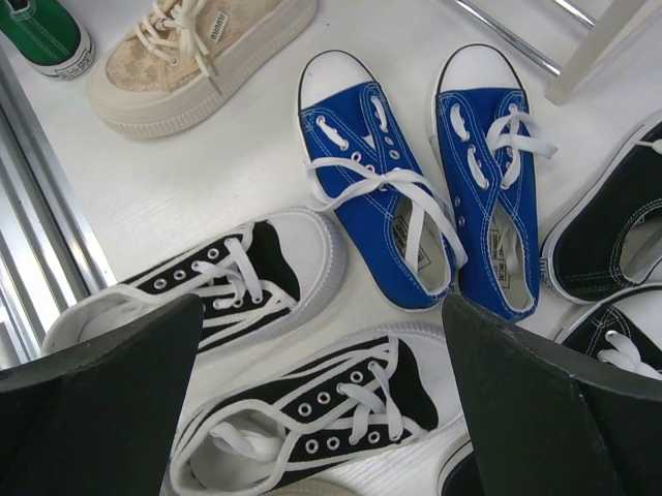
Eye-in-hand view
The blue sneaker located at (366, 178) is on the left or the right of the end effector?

Right

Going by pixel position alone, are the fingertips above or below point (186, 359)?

Above

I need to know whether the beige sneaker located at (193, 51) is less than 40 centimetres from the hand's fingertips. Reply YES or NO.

YES

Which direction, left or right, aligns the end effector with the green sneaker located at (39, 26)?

Left

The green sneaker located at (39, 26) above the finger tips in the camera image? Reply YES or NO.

YES

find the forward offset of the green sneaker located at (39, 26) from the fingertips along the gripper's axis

~32.4 centimetres

